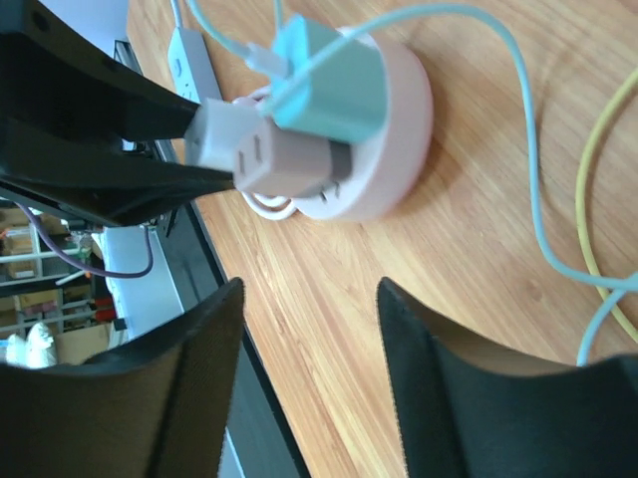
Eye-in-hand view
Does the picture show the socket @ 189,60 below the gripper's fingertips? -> No.
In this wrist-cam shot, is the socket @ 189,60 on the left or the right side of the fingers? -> Left.
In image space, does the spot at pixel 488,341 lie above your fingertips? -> No.
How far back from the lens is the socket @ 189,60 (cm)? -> 37.5 cm.
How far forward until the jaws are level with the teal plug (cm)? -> 5.8 cm.
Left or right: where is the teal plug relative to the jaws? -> Right.
